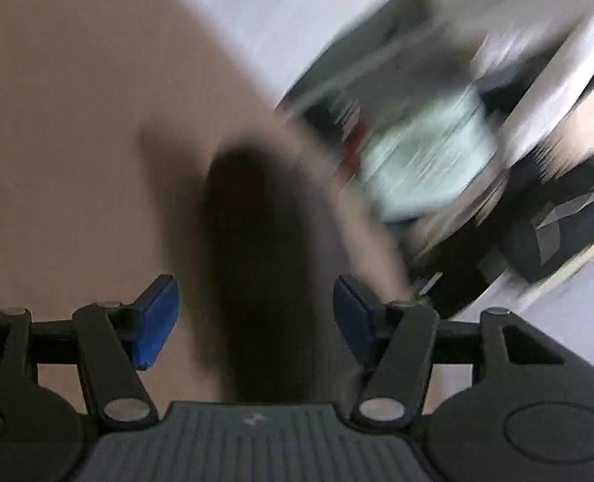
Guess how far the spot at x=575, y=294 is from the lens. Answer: 330 cm
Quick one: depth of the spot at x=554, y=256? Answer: 156 cm
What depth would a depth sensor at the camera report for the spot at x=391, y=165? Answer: 146 cm
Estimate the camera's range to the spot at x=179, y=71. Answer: 50 cm
